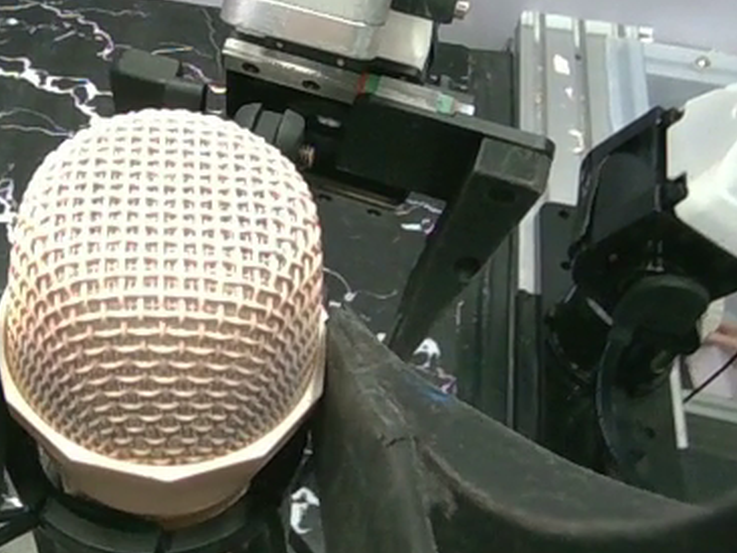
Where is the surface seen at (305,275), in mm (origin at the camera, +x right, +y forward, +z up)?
(-8, 111, 0)

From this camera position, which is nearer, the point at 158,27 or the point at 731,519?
the point at 731,519

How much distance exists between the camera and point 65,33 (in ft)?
2.023

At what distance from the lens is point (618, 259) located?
1.413ft

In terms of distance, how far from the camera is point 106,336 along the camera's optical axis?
0.098 metres

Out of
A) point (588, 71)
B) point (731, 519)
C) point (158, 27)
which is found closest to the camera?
point (731, 519)

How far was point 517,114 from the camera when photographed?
0.649 m

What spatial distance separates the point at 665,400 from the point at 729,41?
33.0 cm

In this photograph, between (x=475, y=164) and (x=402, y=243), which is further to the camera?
(x=402, y=243)

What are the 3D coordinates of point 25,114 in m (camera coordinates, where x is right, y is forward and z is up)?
(-0.235, 0.564, 0.112)

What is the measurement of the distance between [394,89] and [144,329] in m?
0.184

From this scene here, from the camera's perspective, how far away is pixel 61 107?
57.3 centimetres

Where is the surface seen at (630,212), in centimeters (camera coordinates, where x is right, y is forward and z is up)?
(11.2, 41.7, 2.9)

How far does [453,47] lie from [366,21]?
1.535 feet

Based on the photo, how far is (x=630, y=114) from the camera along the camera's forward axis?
66.1 centimetres

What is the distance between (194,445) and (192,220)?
0.088 feet

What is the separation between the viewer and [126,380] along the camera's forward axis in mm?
99

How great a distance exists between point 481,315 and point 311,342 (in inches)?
17.06

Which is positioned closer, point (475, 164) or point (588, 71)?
point (475, 164)

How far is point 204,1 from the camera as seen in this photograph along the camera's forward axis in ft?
2.175

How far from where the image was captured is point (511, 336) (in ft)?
1.762

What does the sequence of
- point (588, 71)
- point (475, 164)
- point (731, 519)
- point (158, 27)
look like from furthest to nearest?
point (588, 71)
point (158, 27)
point (475, 164)
point (731, 519)
